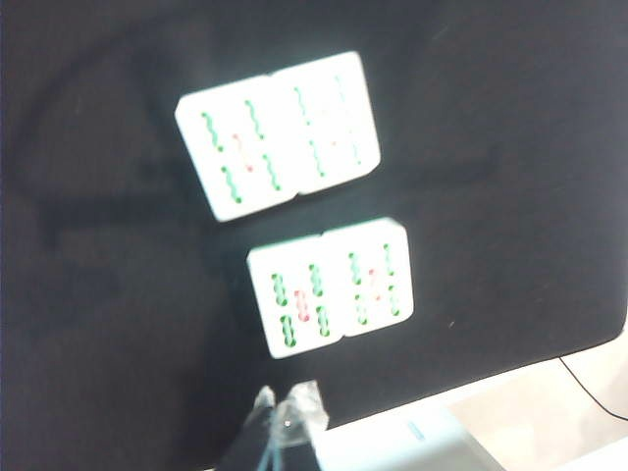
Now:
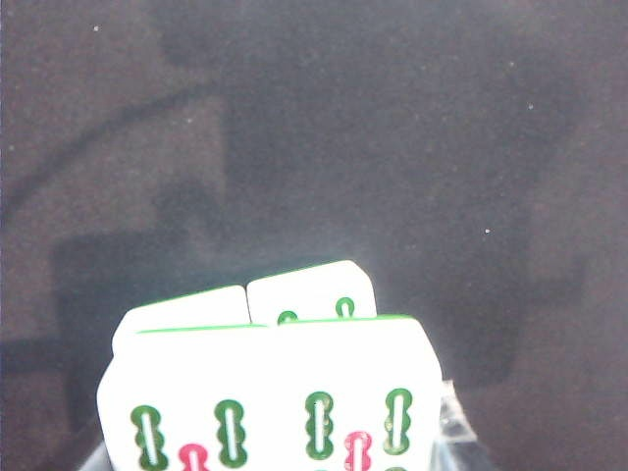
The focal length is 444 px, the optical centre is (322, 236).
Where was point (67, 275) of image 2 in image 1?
[133, 70]
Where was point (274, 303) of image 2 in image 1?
[291, 77]
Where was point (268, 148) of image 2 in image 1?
out of view
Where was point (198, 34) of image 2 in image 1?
out of view
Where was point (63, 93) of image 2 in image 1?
out of view
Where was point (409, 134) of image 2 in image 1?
out of view
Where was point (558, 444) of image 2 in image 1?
[512, 211]
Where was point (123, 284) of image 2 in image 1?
[174, 78]
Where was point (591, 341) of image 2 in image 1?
[532, 124]
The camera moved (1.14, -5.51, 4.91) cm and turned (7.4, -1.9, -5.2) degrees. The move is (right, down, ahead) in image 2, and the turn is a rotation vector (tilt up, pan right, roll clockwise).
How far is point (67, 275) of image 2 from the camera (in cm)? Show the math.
Match in image 1: (133, 70)
Lens distortion: small
Without the rotation = (133, 70) rotated by (-7.4, 1.9, 5.2) degrees = (170, 120)
Parallax in y = 120 - 275 = -155 px
Pixels from centre = 120 - 236 = -116 px
Depth = (focal length * move down - pixels from centre * move ahead) / parallax = (444 * (-5.51) - (-116) * 4.91) / (-155) = (-2446.44 - (-569.56)) / (-155) = -1876.88 / (-155) = 12.1 cm
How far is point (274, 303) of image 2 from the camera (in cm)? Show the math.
Match in image 1: (291, 77)
Lens distortion: small
Without the rotation = (291, 77) rotated by (-7.4, 1.9, 5.2) degrees = (318, 138)
Parallax in y = 138 - 303 = -165 px
Pixels from centre = 138 - 236 = -98 px
Depth = (focal length * move down - pixels from centre * move ahead) / parallax = (444 * (-5.51) - (-98) * 4.91) / (-165) = (-2446.44 - (-481.18)) / (-165) = -1965.26 / (-165) = 11.9 cm
